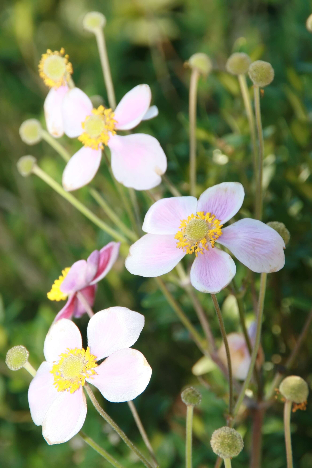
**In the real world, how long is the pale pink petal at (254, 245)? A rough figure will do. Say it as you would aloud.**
one inch

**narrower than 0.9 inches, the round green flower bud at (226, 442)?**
yep

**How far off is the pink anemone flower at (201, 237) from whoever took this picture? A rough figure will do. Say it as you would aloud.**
ten inches

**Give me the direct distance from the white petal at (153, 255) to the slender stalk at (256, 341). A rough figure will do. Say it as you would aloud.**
two inches

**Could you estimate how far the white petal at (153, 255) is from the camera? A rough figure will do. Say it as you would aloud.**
eleven inches

